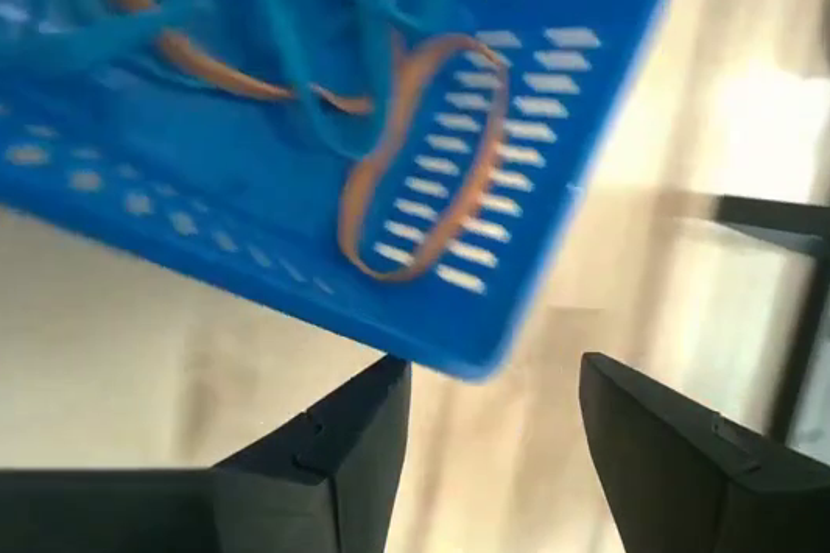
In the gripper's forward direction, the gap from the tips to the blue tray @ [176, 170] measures 21 millimetres.
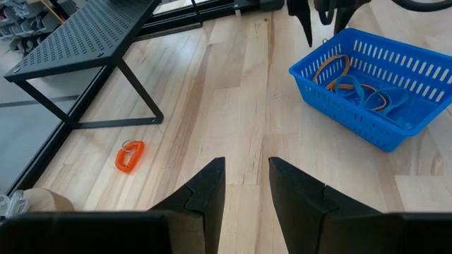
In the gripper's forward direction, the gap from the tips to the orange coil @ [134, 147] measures 239 millimetres.
